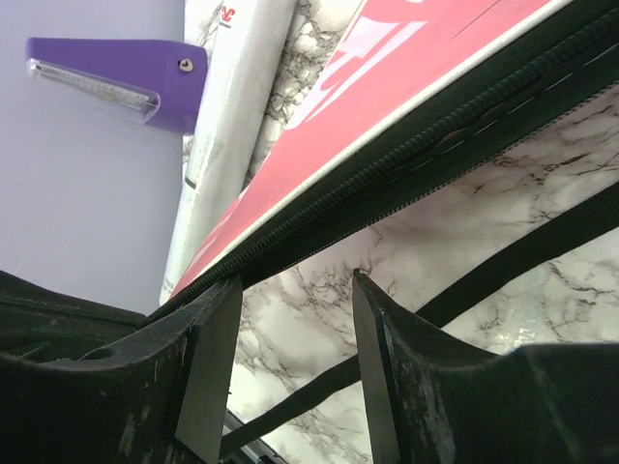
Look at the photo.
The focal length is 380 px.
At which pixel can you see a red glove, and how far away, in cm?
can't see any red glove
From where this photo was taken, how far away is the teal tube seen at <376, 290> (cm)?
teal tube not visible
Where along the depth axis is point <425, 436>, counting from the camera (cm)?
6.3 cm
